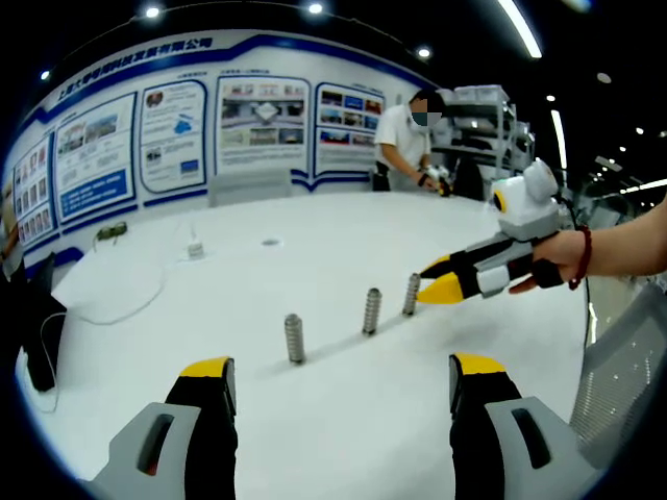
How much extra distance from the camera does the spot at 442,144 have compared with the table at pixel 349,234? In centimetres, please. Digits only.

166.3

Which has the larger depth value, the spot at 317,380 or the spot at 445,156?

spot at 445,156

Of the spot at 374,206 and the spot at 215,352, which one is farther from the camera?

spot at 374,206

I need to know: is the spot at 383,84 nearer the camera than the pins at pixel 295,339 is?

No

